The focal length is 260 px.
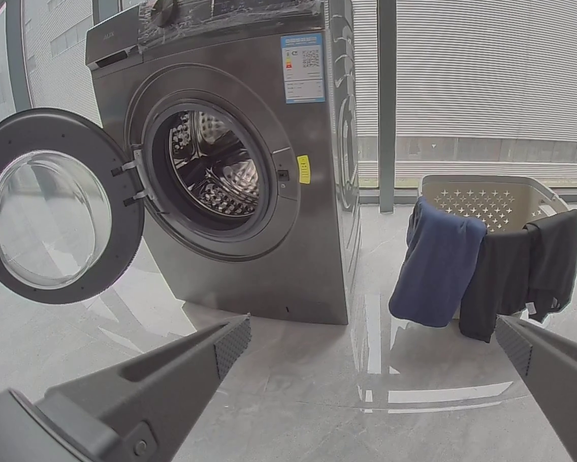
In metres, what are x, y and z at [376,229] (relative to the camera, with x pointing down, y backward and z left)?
(-0.001, -1.086, -0.367)

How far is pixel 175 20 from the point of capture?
1.253 feet

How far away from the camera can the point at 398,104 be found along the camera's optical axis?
1.02 meters

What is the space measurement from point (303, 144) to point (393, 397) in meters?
0.58

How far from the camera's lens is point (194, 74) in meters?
0.44

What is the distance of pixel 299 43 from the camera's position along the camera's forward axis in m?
0.35

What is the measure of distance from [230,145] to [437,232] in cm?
53.5

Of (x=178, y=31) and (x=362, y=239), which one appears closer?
(x=178, y=31)

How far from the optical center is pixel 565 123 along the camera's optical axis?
75.1 centimetres

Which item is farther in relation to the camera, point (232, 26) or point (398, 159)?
point (398, 159)

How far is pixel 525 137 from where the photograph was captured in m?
0.88

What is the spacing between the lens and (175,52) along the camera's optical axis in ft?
1.38

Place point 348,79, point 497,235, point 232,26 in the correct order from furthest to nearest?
point 348,79
point 497,235
point 232,26

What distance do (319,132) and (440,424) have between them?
649mm

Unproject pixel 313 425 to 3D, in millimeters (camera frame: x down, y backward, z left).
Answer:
(435, -538, -29)

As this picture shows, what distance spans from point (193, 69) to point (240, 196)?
33.0cm

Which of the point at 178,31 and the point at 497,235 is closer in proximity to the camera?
the point at 178,31

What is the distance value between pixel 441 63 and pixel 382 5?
1.243 ft

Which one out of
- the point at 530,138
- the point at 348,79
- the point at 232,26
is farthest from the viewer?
the point at 530,138

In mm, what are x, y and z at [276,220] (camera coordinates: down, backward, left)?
(-21, -573, 27)

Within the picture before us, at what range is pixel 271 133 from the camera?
45.9 cm

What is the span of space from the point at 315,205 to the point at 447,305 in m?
0.39

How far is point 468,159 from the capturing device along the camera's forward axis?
3.431 ft
